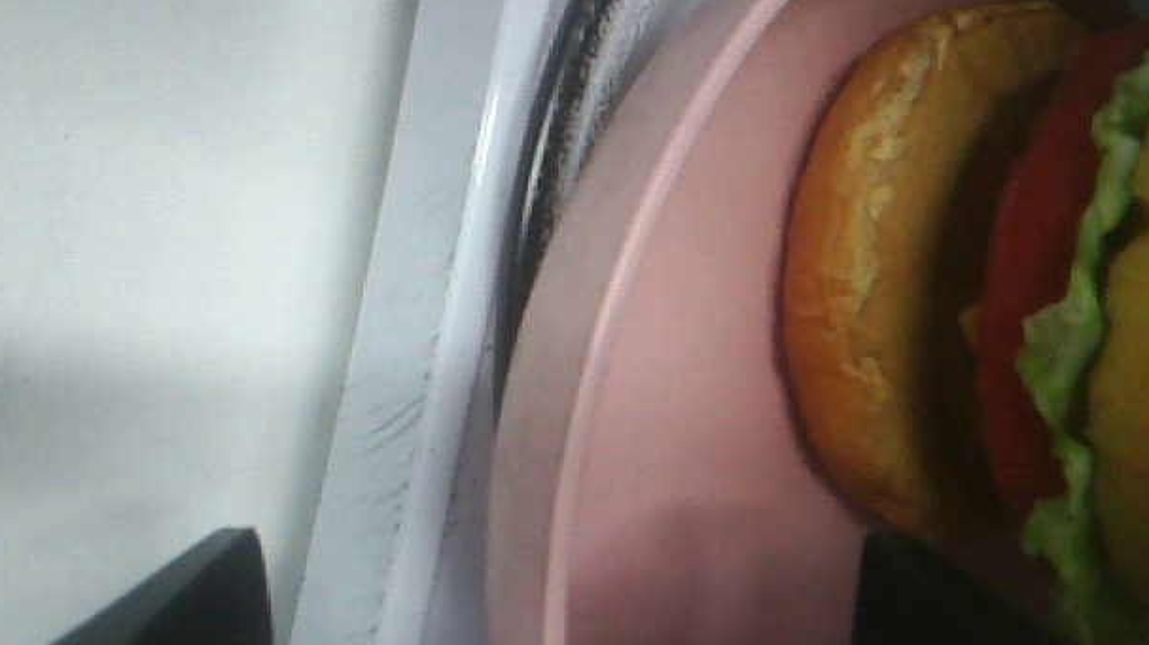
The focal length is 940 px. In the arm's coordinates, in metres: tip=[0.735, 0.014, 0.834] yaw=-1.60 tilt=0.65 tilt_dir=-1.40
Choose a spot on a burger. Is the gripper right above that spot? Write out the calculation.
Burger: at (1042, 345)
Where the gripper would land: (433, 512)
Offset right in the image ~ 0.062 m
Offset up in the image ~ 0.030 m
Image right, in the arm's axes = (cos(yaw), sin(yaw)) = (cos(-1.60), sin(-1.60)) = (-0.029, -1.000)
Image up, in the arm's axes = (-sin(yaw), cos(yaw)) = (1.000, -0.029)
Move = offset right * image right + offset up * image up = 0.062 * (-0.029, -1.000) + 0.030 * (1.000, -0.029) = (0.028, -0.063) m
New position = tip + move = (0.735, 0.014) + (0.028, -0.063) = (0.763, -0.049) m
Length of the move = sqrt(0.028**2 + (-0.063)**2) = 0.069 m
Lined up (within 0.02 m)? 0.069 >= 0.02, so no
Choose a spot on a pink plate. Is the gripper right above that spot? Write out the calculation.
Pink plate: at (674, 557)
Where the gripper would land: (433, 512)
Offset right in the image ~ 0.045 m
Offset up in the image ~ -0.018 m
Image right, in the arm's axes = (cos(yaw), sin(yaw)) = (cos(-1.60), sin(-1.60)) = (-0.029, -1.000)
Image up, in the arm's axes = (-sin(yaw), cos(yaw)) = (1.000, -0.029)
Move = offset right * image right + offset up * image up = 0.045 * (-0.029, -1.000) + (-0.018) * (1.000, -0.029) = (-0.019, -0.044) m
New position = tip + move = (0.735, 0.014) + (-0.019, -0.044) = (0.716, -0.030) m
Length of the move = sqrt((-0.019)**2 + (-0.044)**2) = 0.048 m
Lined up (within 0.02 m)? 0.048 >= 0.02, so no
